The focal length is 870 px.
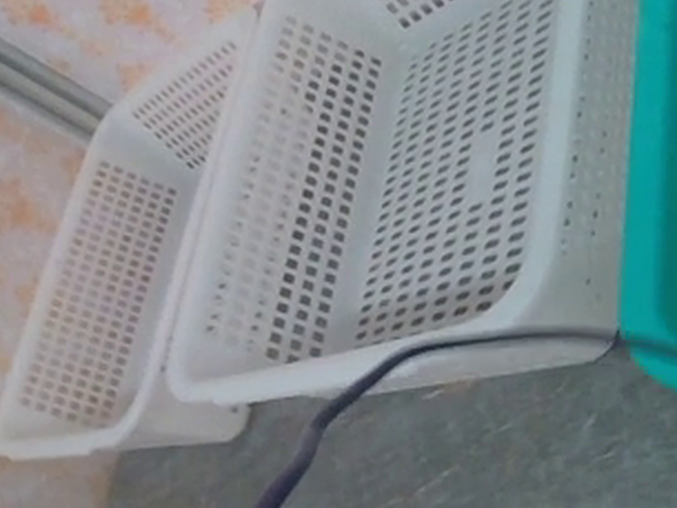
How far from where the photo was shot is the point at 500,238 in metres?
0.491

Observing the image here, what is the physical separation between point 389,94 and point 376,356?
0.311 meters

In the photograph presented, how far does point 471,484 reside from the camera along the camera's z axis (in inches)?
17.23

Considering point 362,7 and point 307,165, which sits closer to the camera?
point 307,165

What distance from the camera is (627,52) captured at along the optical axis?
39.6 centimetres

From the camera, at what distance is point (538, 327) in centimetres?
33.5

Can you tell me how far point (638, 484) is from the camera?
37.5cm

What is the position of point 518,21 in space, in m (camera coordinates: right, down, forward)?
(0.108, -0.142, 0.569)

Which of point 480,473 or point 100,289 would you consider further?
point 100,289

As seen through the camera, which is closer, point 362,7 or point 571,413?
point 571,413

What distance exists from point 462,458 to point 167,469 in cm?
29.4

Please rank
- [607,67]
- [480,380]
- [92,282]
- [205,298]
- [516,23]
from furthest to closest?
[92,282] > [516,23] > [205,298] > [480,380] > [607,67]

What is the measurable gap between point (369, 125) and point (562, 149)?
0.966 feet

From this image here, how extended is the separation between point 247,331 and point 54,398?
277mm

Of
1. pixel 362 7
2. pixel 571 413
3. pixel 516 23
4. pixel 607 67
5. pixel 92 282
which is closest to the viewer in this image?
pixel 607 67

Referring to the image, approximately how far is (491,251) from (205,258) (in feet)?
0.552

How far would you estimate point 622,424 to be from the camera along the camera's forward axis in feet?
1.291

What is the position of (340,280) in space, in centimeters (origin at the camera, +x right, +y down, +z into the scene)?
(0.0, 1.8, 57.1)

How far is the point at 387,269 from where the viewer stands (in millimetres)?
554

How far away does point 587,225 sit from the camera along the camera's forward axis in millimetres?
349

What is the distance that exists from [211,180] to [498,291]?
0.664 ft

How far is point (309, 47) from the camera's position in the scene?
0.623m

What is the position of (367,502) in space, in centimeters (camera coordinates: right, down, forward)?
(1.6, 14.0, 48.4)
